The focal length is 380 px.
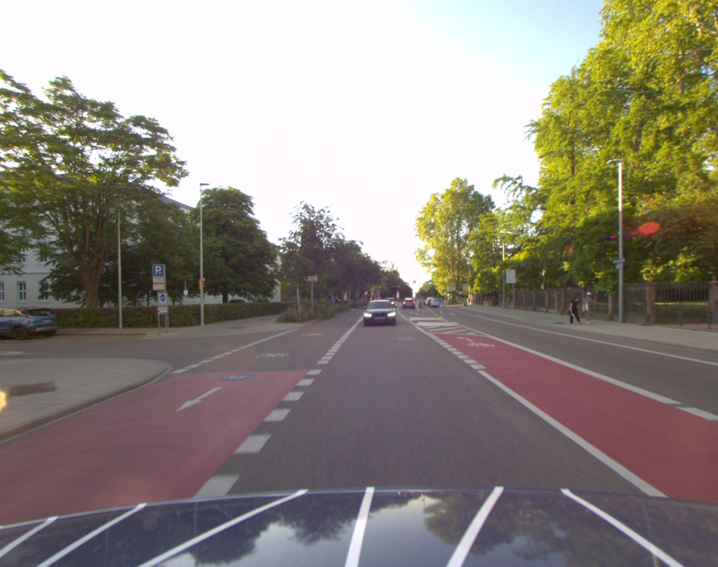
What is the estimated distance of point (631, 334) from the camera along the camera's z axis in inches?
614

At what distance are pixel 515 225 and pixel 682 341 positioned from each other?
79.5 ft

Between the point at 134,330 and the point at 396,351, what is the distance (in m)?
17.5

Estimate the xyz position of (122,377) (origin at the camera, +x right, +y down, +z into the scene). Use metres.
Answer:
(-5.47, 2.19, 8.90)

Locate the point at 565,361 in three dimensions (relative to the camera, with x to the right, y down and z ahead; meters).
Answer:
(5.40, 2.04, 9.71)

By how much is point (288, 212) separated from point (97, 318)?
17.3 m

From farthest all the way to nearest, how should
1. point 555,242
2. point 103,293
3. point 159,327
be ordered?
point 103,293
point 555,242
point 159,327

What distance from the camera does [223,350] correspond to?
13.2 metres

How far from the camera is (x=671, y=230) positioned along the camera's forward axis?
17.7 m

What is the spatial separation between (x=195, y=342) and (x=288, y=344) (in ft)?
16.8

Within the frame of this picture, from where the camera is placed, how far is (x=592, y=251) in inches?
851

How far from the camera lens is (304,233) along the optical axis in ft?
110

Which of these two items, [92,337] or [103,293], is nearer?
[92,337]

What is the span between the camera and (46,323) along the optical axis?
1938 centimetres

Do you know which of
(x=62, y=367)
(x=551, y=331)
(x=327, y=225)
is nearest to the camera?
(x=62, y=367)

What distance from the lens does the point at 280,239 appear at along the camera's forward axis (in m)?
33.2

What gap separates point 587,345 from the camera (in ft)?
42.6

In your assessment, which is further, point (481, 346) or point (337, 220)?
point (337, 220)

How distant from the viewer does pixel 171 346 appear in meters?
15.4

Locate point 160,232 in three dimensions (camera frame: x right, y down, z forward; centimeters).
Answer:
(-1349, -344, 2649)

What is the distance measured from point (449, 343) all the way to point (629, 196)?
854 inches

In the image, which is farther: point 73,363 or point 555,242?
point 555,242

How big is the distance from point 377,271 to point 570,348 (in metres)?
55.7
